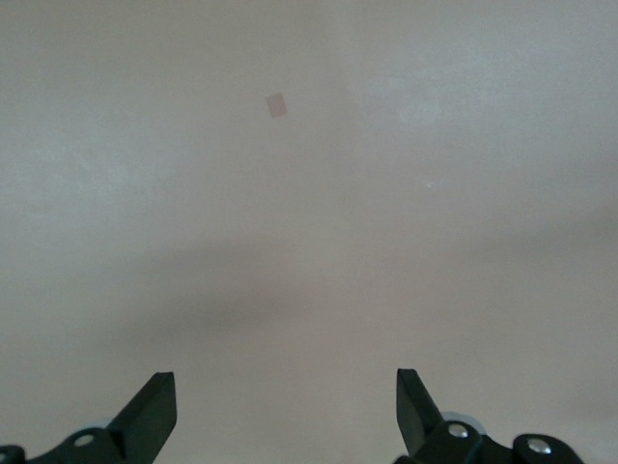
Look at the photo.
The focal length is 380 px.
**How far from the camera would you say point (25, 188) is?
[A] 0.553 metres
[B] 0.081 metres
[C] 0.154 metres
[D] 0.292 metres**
A

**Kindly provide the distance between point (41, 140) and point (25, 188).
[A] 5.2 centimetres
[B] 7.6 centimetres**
B

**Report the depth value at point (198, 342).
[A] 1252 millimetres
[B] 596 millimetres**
B

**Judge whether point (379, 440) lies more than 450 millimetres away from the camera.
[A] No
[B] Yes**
B

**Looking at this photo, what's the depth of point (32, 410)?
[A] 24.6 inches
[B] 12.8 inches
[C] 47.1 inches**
A

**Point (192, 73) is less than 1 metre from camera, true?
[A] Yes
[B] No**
A

